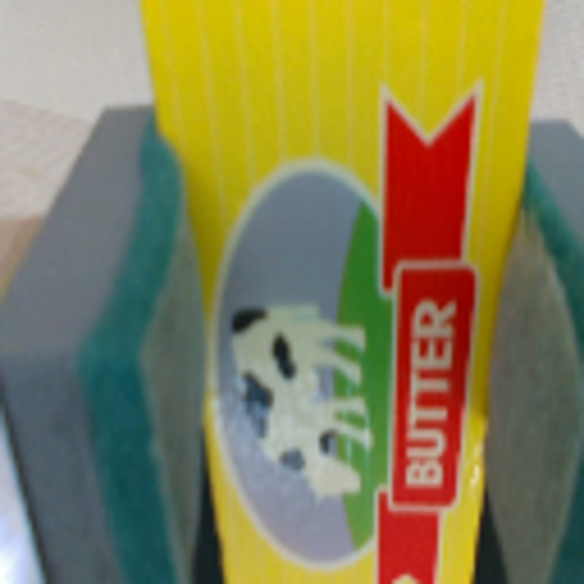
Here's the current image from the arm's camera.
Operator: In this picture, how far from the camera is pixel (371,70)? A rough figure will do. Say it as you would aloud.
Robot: Six centimetres.
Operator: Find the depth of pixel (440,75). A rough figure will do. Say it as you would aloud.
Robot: Six centimetres.
